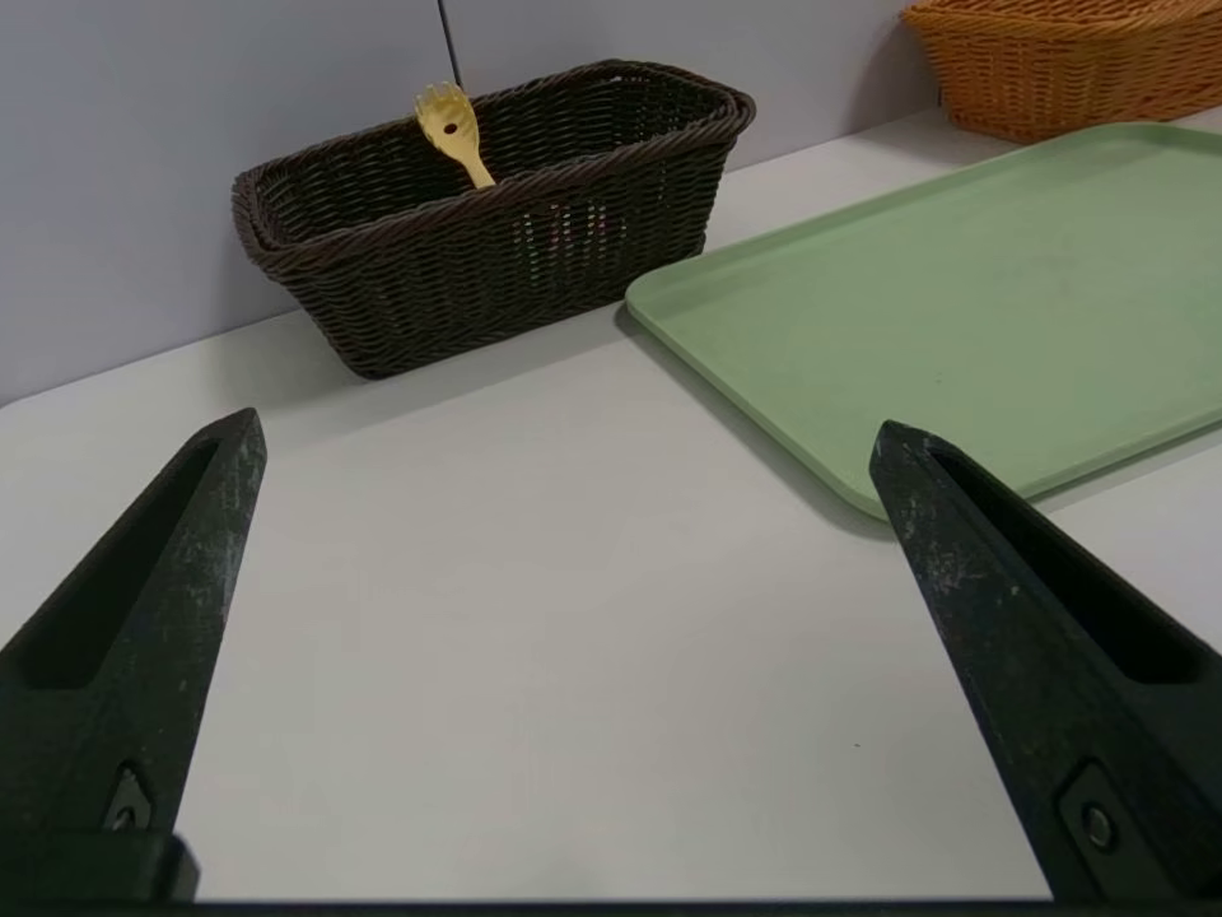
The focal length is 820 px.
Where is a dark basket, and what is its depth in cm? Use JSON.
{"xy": [428, 265], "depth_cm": 44.2}
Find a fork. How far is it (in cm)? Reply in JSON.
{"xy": [444, 112], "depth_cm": 54.8}
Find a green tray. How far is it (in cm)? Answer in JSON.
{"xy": [1049, 307], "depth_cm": 39.8}
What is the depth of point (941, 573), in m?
0.104
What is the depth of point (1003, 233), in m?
0.467
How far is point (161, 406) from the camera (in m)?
0.535
